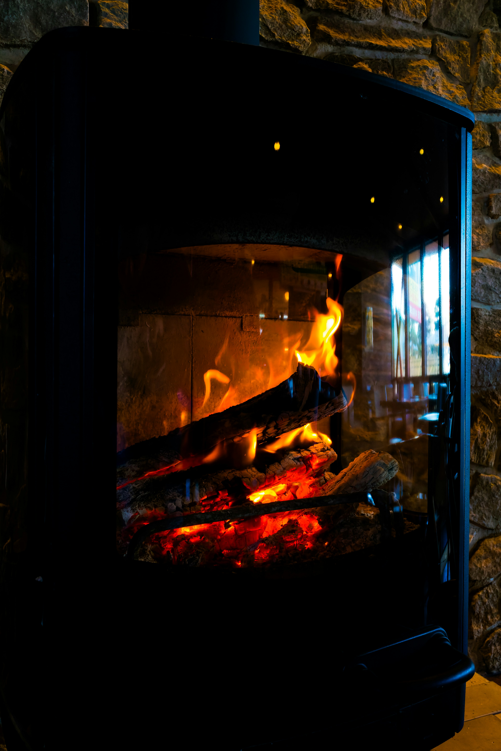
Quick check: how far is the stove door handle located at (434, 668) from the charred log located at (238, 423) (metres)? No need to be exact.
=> about 0.34 m
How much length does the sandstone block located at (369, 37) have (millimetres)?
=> about 176 mm
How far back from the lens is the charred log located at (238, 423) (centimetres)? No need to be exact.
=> about 63 cm
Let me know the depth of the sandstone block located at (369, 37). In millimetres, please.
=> about 846 mm
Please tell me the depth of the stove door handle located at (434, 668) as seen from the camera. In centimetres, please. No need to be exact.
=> about 61 cm
